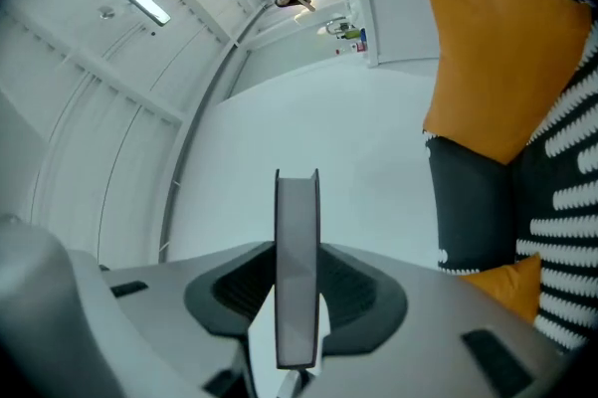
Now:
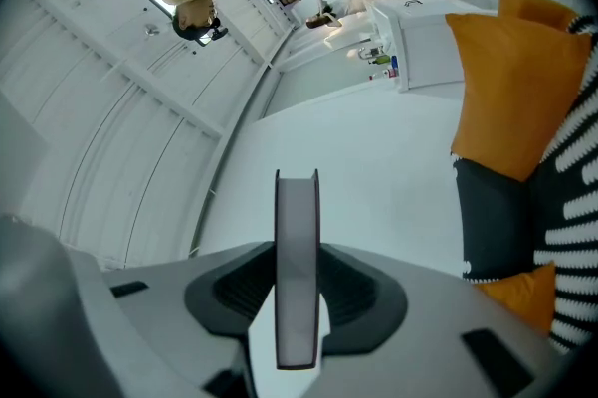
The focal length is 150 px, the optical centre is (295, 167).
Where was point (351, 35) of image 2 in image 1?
[323, 13]
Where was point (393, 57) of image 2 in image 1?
[362, 30]
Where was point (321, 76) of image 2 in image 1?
[289, 53]
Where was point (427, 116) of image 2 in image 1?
[397, 93]
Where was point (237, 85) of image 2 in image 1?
[200, 65]
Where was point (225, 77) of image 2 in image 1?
[186, 57]
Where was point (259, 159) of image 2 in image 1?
[221, 144]
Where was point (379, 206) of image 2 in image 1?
[344, 189]
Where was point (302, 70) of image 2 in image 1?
[270, 48]
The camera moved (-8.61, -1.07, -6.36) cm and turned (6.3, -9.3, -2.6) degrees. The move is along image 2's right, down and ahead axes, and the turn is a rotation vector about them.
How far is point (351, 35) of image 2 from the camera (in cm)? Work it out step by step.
Same point in image 1: (323, 13)
Lens distortion: too large to triangulate
Depth by eye ≈ 164.4 cm
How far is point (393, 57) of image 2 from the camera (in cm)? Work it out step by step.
Same point in image 1: (362, 30)
Lens distortion: too large to triangulate
Depth by eye ≈ 73.3 cm
